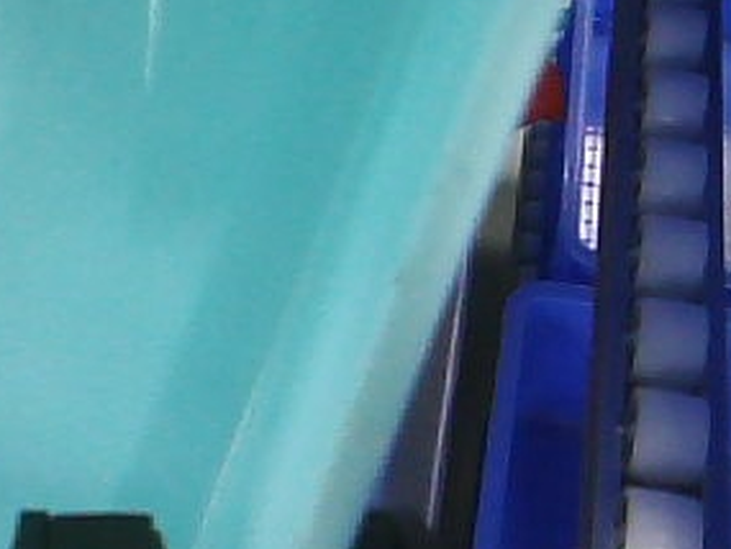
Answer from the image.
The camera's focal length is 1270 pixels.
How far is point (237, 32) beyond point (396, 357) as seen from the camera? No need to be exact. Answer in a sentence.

The distance from the camera to point (237, 32) exceeds that to point (396, 357) by 8 centimetres.

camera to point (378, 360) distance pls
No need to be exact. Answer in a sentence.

The picture puts point (378, 360) at a depth of 12 centimetres.

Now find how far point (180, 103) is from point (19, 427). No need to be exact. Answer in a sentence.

Point (19, 427) and point (180, 103) are 6 centimetres apart.

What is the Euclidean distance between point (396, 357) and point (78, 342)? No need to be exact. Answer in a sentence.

Taking depth into account, point (396, 357) and point (78, 342) are 10 centimetres apart.

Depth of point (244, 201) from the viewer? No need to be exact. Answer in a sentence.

Looking through the camera, point (244, 201) is about 20 centimetres away.

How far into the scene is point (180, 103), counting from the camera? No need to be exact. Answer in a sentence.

From where the picture was taken, point (180, 103) is about 19 centimetres away.

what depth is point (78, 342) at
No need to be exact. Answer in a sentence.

The z-distance from the camera to point (78, 342) is 20 centimetres.

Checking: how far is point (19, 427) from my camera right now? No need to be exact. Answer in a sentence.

Point (19, 427) sits 20 centimetres from the camera.

